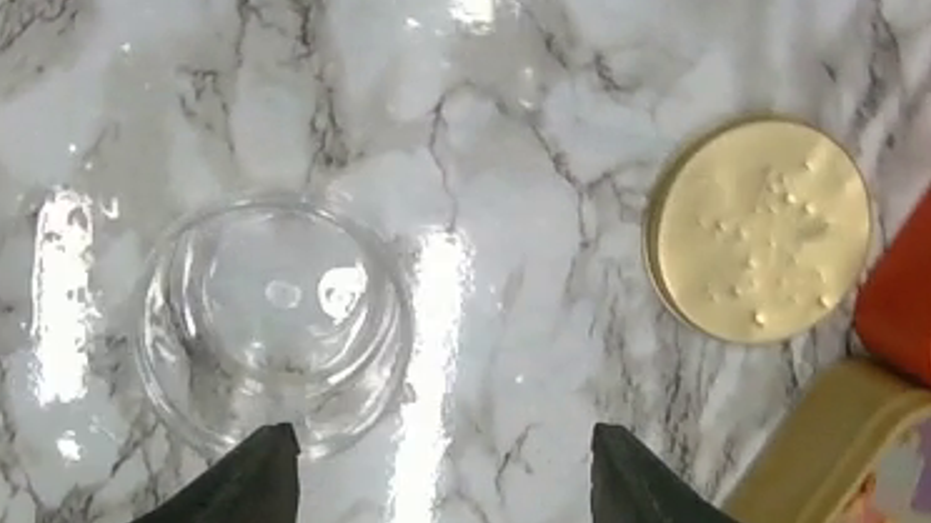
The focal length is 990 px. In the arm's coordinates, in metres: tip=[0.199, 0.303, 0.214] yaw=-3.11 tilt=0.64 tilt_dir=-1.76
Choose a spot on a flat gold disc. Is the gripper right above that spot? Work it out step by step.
Flat gold disc: pixel (757, 231)
Going straight down, the gripper lands at: (368, 234)
Offset right in the picture ≈ 0.139 m
Offset up in the picture ≈ -0.002 m
Picture right, in the arm's axes = (cos(yaw), sin(yaw)) = (cos(-3.11), sin(-3.11)) = (-1.000, -0.032)
Picture up, in the arm's axes = (-sin(yaw), cos(yaw)) = (0.032, -1.000)
Move = offset right × picture right + offset up × picture up = 0.139 × (-1.000, -0.032) + (-0.002) × (0.032, -1.000) = (-0.139, -0.002) m
Goal = tip + move = (0.199, 0.303) + (-0.139, -0.002) = (0.060, 0.301) m
Distance to move = √((-0.139)² + (-0.002)²) = 0.139 m
Lined up (within 0.02 m)? 0.139 ≥ 0.02, so no
